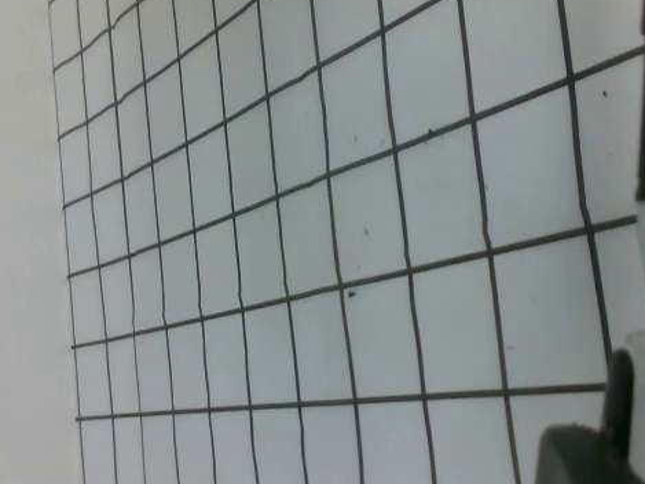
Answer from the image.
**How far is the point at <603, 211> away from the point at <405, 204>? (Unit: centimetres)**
Around 8.5 centimetres.

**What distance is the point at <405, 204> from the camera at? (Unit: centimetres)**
Close to 32.2 centimetres.

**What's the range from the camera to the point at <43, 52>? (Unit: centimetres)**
59.0 centimetres.

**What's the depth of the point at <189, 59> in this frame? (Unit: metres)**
The point at <189, 59> sits about 0.456 metres away.

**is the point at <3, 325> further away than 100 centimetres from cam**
No

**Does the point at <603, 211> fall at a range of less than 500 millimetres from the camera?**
Yes

